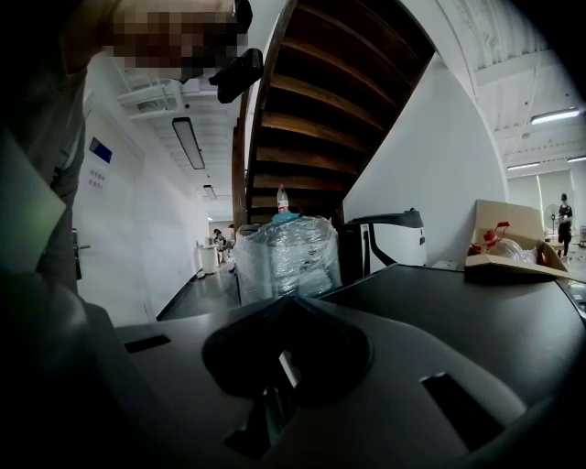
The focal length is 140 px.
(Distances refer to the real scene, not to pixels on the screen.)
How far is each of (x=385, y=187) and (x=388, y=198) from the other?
0.391 feet

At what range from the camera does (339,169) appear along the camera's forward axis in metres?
1.361

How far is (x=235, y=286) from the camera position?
2.580 metres

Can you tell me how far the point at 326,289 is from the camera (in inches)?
26.64

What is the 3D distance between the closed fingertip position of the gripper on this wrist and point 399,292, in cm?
34.1

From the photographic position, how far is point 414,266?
430 mm

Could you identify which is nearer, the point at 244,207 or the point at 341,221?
the point at 244,207

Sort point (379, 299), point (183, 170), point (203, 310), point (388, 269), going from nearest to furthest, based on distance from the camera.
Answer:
point (379, 299) < point (388, 269) < point (203, 310) < point (183, 170)

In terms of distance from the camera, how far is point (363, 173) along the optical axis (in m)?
1.464

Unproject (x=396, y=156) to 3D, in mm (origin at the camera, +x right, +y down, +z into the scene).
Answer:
(1009, -736, 1078)

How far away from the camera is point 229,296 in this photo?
6.915 ft

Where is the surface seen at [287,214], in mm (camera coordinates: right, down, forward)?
(-30, -88, 748)

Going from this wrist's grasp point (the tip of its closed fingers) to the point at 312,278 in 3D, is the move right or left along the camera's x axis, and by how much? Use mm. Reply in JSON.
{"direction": "right", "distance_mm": 99}

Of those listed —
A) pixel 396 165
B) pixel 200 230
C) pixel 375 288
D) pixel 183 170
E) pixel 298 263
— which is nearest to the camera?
pixel 375 288

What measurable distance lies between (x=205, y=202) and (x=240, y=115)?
3.842m

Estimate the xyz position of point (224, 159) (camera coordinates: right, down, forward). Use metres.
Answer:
(-1.415, -1.468, 2.502)

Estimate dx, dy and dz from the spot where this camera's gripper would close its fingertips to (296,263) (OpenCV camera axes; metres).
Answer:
(0.020, 0.092, 0.501)

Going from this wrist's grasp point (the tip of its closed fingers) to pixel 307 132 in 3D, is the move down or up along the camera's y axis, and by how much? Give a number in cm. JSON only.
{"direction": "up", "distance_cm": 83.2}

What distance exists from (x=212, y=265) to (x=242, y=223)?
3.033 meters

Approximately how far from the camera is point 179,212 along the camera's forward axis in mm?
2427

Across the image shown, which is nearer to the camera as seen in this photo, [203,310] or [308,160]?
[308,160]

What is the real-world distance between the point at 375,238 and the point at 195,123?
2.519m

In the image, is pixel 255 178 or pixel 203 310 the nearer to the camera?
pixel 255 178

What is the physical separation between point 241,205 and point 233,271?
9.628 ft

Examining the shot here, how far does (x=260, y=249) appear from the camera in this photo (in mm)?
605

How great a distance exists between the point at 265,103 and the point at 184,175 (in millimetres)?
3076

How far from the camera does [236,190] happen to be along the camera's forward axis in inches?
56.13
